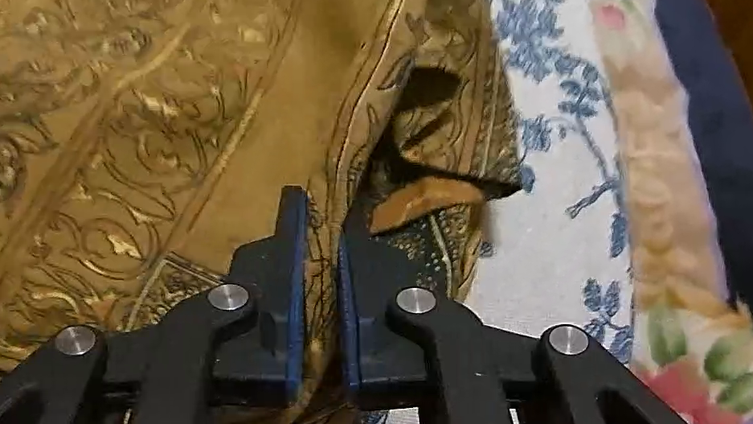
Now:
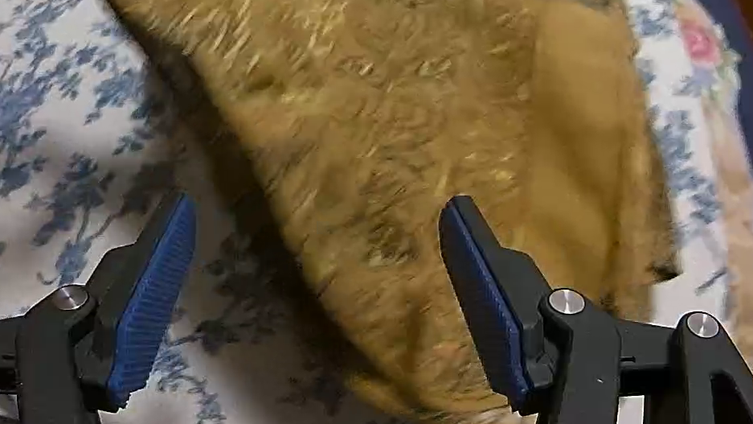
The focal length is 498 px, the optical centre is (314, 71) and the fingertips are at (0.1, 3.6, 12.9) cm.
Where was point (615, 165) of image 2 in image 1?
[375, 7]
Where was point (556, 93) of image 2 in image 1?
out of view
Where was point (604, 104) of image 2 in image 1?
out of view
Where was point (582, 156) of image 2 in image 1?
[344, 3]
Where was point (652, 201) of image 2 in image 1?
[454, 67]
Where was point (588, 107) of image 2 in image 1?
out of view
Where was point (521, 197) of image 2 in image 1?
[269, 60]
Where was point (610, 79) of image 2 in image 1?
out of view
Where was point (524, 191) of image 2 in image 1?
[275, 53]
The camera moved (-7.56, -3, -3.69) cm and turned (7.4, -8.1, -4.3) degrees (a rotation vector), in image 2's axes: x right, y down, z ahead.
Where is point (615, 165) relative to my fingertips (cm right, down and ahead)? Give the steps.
Match in image 1: (375, 7)
Lens distortion: too large to triangulate
Depth ≈ 16.8 cm
Right of the camera ≈ 11.9 cm
Down from the camera ≈ 3.7 cm
Offset = (right, down, depth) − fingertips = (11.9, 3.7, 16.8) − (0.1, 3.6, 12.9) = (11.8, 0.1, 3.9) cm
If I closed now, would that point be between the fingertips? no
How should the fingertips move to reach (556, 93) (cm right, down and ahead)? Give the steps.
Match in image 1: out of view, so can't triangulate
Depth ≈ 19.9 cm
Right of the camera ≈ 10.6 cm
Down from the camera ≈ 1.0 cm
Offset = (right, down, depth) − fingertips = (10.6, 1.0, 19.9) − (0.1, 3.6, 12.9) = (10.5, -2.6, 7.0) cm
If I closed now, would that point be between the fingertips? no
